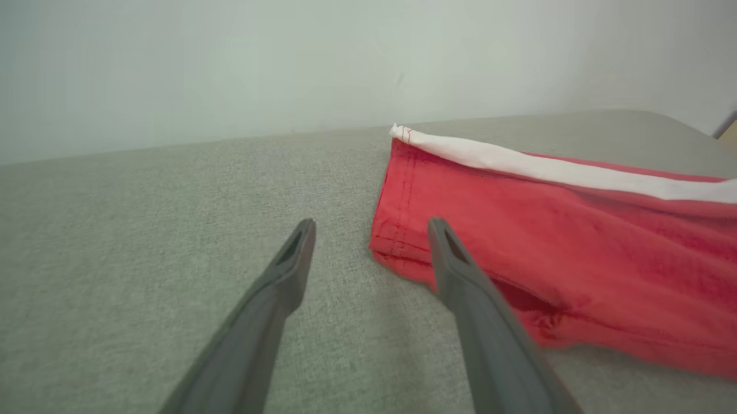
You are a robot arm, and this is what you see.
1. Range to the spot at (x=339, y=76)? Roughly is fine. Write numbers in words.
forty centimetres
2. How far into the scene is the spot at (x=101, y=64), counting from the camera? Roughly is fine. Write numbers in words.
thirty-one centimetres
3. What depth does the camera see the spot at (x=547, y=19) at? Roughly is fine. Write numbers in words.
forty-four centimetres
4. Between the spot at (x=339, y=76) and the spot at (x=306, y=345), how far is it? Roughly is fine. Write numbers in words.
thirty-nine centimetres
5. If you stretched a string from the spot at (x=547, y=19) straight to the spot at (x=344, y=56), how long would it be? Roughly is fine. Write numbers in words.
thirty-four centimetres
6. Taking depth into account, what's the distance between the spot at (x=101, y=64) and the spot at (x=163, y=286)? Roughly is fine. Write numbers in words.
thirty-five centimetres
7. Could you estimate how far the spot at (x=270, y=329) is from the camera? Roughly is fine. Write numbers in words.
seven centimetres
